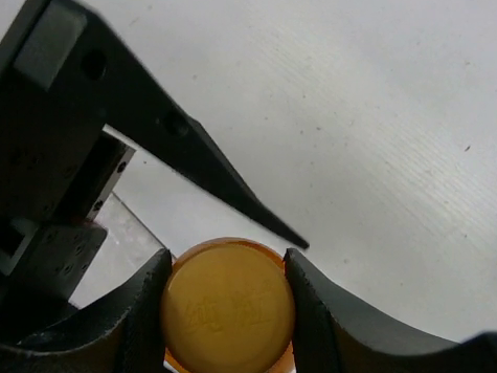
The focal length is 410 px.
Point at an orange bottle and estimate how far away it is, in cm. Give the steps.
Pixel: (227, 303)
Opposite edges: (161, 321), (294, 321)
Size in the image = 294 - 161 = 133 px
Physical size ~ 3.8 cm
Depth = focal length * physical size / size in the image = 410 * 3.8 / 133 = 11.7 cm
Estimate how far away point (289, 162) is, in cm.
38.6
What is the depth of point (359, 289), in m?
0.368
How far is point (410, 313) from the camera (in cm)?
35.6
